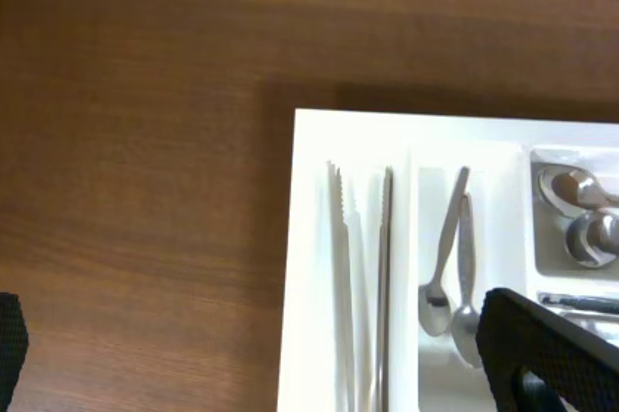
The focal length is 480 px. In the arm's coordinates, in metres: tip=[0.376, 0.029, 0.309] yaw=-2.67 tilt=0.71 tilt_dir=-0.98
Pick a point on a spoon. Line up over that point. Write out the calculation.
Spoon: pixel (600, 234)
Where the gripper would land: (288, 281)
Gap right in the picture ≈ 0.243 m
Gap up in the picture ≈ 0.037 m
Picture right, in the arm's axes = (cos(yaw), sin(yaw)) = (cos(-2.67), sin(-2.67)) = (-0.891, -0.454)
Picture up, in the arm's axes = (-sin(yaw), cos(yaw)) = (0.454, -0.891)
Move = gap right × picture right + gap up × picture up = 0.243 × (-0.891, -0.454) + 0.037 × (0.454, -0.891) = (-0.200, -0.143) m
Goal = tip + move = (0.376, 0.029) + (-0.200, -0.143) = (0.176, -0.114) m
Length of the move = √((-0.200)² + (-0.143)²) = 0.246 m
Lined up already (within 0.02 m)? 0.246 ≥ 0.02, so no
